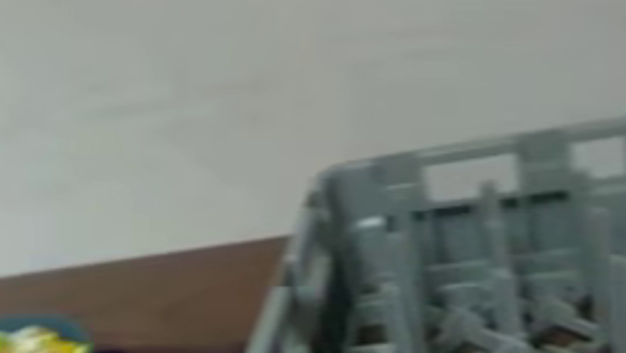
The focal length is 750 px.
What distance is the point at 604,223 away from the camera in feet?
1.540

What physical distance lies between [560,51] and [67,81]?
1.360 feet

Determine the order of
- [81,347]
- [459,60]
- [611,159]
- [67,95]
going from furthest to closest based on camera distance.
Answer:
[67,95]
[459,60]
[611,159]
[81,347]

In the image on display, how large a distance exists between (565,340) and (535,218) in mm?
95

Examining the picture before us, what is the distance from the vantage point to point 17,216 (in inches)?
27.88

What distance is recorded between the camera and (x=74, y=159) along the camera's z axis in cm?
67.8

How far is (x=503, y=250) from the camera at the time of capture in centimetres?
48.5

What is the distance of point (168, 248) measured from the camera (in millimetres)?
696

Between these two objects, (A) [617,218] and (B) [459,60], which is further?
(B) [459,60]

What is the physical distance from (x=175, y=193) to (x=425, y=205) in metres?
0.257

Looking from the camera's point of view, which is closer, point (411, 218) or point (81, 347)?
point (81, 347)

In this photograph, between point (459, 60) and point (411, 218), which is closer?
point (411, 218)

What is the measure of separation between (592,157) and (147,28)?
366 mm

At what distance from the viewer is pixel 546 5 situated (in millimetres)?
573

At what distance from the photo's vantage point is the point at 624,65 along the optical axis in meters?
0.580

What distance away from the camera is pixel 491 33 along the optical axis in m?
0.585

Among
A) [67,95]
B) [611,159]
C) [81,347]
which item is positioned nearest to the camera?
[81,347]

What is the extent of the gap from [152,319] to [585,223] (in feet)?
1.081

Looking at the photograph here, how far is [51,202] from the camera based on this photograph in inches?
27.45

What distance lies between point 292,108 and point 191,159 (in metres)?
0.104

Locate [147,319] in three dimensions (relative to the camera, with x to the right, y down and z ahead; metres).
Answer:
(-0.130, 0.113, 0.583)

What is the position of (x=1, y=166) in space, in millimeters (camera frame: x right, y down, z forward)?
(-291, -9, 691)

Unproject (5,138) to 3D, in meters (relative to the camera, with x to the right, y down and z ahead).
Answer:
(-0.282, -0.035, 0.680)
